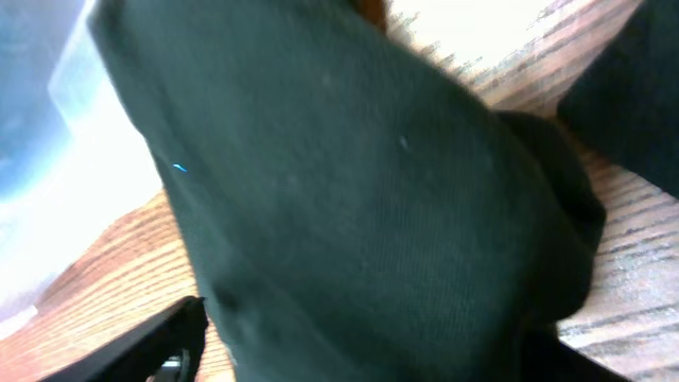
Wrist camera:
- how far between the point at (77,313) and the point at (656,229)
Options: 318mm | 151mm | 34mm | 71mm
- 318mm
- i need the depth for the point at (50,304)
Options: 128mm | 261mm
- 261mm
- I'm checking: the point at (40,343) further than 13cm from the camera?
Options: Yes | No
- Yes
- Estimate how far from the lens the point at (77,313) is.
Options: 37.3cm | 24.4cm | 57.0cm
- 24.4cm
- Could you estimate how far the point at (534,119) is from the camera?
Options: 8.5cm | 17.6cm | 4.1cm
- 8.5cm
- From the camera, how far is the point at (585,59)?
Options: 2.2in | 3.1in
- 3.1in
